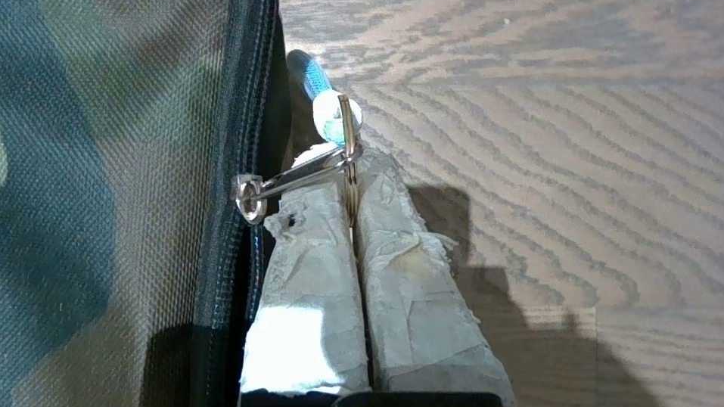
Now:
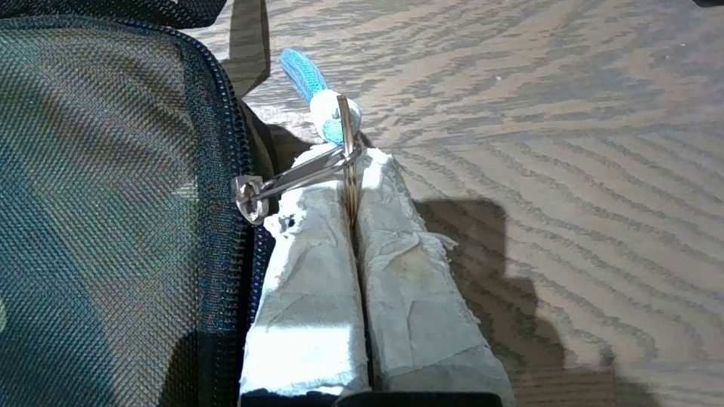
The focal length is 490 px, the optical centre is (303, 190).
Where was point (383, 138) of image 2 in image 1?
[389, 74]
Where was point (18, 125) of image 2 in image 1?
out of view
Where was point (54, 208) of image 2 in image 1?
[76, 56]
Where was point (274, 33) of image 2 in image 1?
out of view
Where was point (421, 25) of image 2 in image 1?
out of view
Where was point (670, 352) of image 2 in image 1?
[651, 296]
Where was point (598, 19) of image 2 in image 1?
out of view
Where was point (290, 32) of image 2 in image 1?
out of view
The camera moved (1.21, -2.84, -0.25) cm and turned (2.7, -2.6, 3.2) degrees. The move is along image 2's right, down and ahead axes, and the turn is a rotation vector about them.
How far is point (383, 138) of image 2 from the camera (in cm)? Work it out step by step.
Match in image 1: (389, 74)
Lens distortion: small
Corrected for the turn = (389, 74) rotated by (-2.7, 2.6, -3.2) degrees = (405, 92)
Disparity in y = 92 - 138 = -46 px
Pixels from centre = 92 - 190 = -98 px
Depth = (focal length × move down - pixels from centre × move ahead) / disparity = (490 × (-2.84) - (-98) × (-0.25)) / (-46) = (-1391.6 - 24.5) / (-46) = -1416.1 / (-46) = 30.8 cm
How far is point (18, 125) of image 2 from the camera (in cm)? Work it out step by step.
Match in image 1: out of view, so can't triangulate
Depth by eye ≈ 12.5 cm
